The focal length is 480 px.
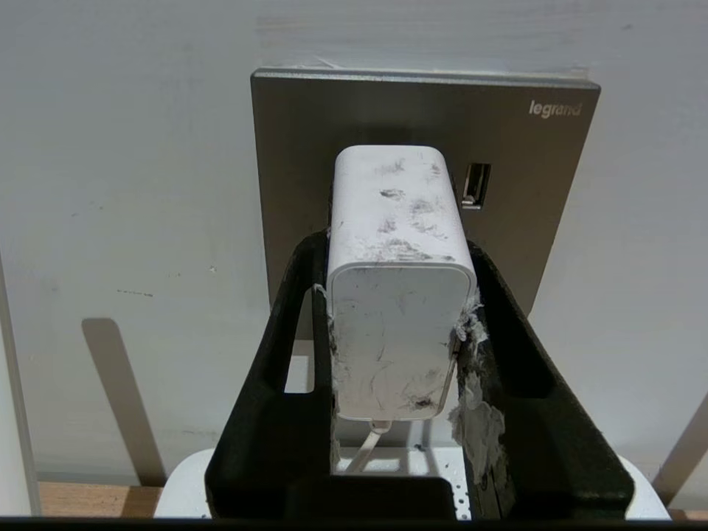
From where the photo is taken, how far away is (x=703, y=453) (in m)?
0.209

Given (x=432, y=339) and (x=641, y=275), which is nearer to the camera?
(x=432, y=339)

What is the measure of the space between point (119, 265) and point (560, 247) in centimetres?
14.4

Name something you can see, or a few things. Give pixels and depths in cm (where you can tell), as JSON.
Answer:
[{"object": "wall socket", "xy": [523, 169], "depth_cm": 13.5}, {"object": "router", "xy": [188, 486]}, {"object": "thin white cord", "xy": [365, 446]}, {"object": "adapter", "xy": [394, 294], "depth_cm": 9.8}, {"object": "small USB port", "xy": [476, 184], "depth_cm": 13.7}]

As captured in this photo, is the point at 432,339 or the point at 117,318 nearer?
the point at 432,339

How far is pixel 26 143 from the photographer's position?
13.7 cm

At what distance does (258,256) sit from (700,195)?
138mm

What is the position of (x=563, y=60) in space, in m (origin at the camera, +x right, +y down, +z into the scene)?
(0.055, -0.054, 0.128)

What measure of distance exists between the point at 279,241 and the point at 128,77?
60mm

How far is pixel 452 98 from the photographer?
12.6 cm

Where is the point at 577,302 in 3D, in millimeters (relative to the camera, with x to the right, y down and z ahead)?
(77, 13, 167)

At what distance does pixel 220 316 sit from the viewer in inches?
6.61

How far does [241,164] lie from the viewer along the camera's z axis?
0.462 ft

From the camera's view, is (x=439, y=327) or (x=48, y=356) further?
(x=48, y=356)

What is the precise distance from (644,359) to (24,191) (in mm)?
220

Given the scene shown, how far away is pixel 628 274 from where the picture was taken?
162 millimetres

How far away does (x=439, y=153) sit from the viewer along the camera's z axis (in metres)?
0.126

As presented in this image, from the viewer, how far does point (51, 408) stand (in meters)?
0.190
